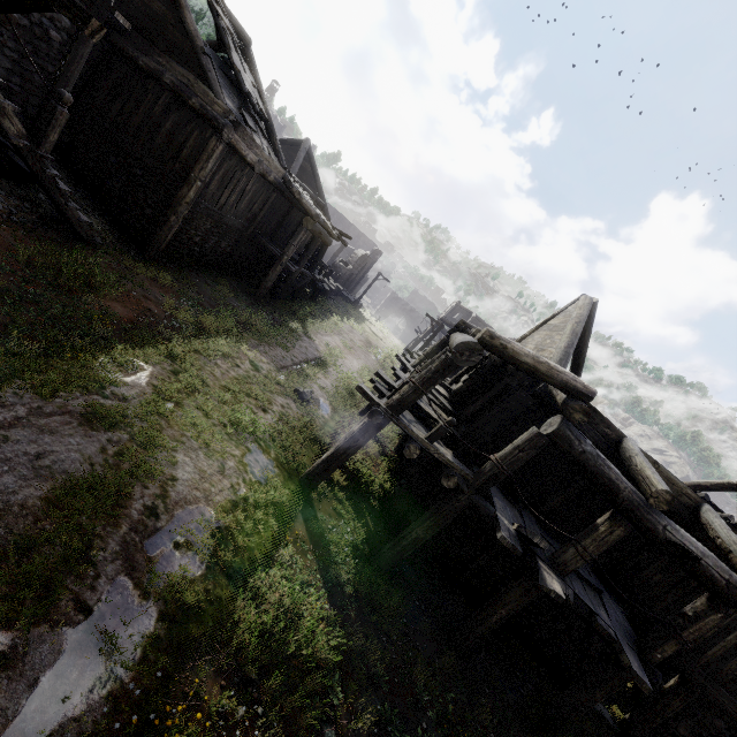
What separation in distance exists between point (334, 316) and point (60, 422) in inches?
832

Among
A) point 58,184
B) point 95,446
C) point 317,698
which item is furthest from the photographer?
point 58,184

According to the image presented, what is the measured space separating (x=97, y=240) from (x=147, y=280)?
5.18 ft

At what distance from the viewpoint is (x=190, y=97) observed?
11.7 meters

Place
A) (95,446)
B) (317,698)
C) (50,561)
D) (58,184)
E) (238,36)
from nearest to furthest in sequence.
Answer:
(50,561) → (317,698) → (95,446) → (58,184) → (238,36)

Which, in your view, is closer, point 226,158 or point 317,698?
point 317,698

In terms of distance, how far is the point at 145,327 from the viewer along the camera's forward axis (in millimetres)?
8891

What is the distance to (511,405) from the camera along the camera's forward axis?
9414mm

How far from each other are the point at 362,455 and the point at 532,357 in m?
6.51

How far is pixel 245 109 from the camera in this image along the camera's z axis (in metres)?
13.9

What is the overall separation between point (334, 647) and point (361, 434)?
3.71 meters

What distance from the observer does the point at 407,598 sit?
8.10m

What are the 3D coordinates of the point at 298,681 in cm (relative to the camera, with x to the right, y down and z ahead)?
(-97, 435, 512)

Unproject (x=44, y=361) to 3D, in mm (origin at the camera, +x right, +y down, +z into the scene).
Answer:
(-5385, -124, 6121)

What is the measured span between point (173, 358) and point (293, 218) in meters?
14.1

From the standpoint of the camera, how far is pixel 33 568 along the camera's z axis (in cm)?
369

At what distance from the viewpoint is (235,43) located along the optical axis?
12930mm

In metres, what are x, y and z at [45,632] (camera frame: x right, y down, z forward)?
(-2.99, 2.44, 3.41)

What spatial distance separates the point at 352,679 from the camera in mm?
5711

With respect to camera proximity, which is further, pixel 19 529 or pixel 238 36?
pixel 238 36

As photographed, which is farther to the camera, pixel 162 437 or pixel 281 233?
pixel 281 233

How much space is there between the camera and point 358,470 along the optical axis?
10.4m

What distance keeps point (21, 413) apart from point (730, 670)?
1560cm
